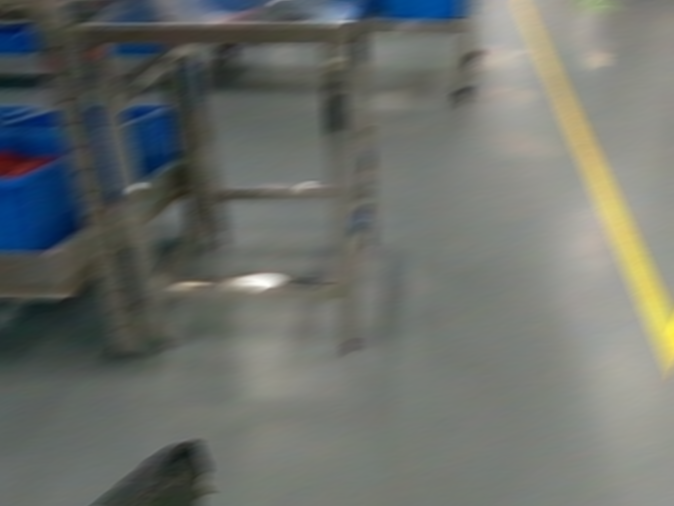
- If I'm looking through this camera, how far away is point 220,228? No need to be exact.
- 2.4 m, roughly.
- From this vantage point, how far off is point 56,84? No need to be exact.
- 1.5 m or so.
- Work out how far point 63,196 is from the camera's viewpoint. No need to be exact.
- 1.7 m.
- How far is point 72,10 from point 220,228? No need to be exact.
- It comes to 0.9 m.
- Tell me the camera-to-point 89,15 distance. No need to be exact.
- Maybe 1.7 m.
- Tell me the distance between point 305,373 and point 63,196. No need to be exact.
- 0.7 m or so.
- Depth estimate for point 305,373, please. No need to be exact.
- It's 1.8 m away.
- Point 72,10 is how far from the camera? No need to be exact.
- It's about 1.6 m away.
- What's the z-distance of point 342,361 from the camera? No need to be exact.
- Somewhere near 1.8 m.
